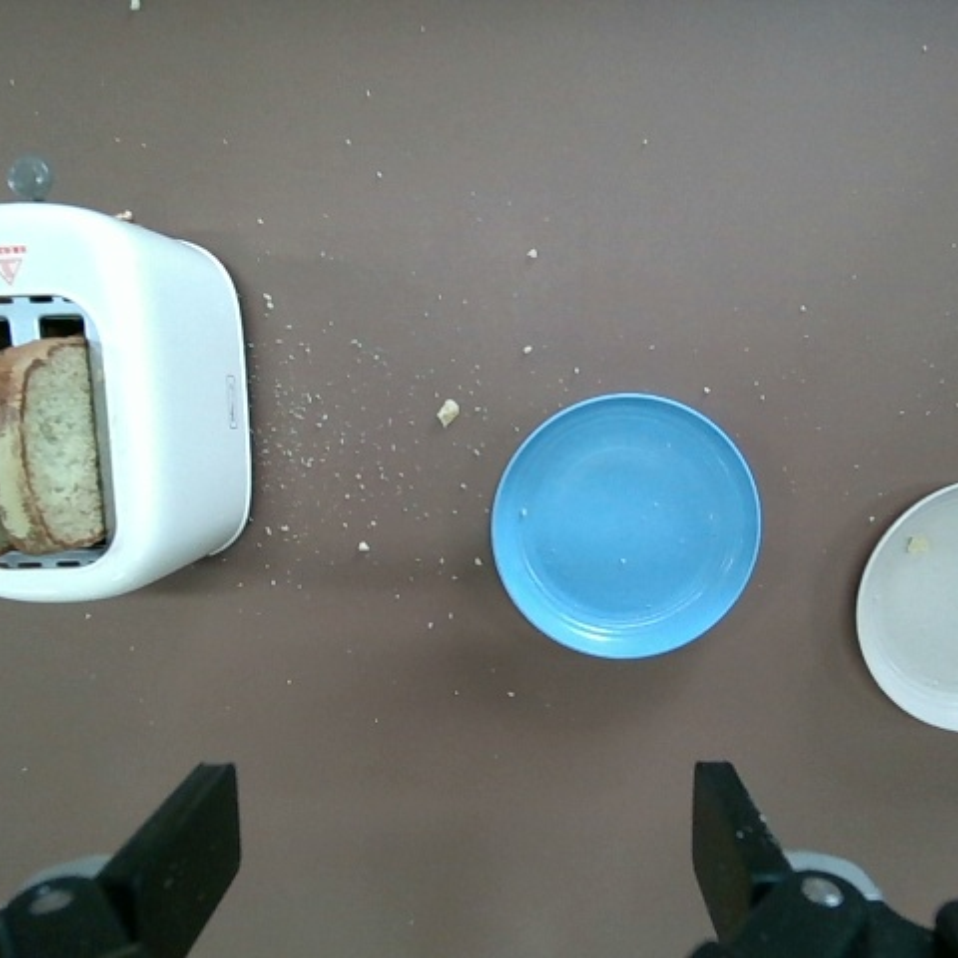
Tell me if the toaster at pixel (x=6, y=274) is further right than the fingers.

No

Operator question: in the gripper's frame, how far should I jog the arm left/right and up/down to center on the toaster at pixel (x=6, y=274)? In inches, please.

Left by 10.4in / up by 6.1in

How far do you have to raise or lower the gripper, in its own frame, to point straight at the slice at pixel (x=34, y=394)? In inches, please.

Up by 3.5in

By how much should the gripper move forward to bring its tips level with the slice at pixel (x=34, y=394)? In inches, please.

8.5in

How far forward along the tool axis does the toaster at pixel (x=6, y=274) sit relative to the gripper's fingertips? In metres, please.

0.260m

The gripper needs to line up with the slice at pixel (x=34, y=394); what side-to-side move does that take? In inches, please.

Left by 8.8in

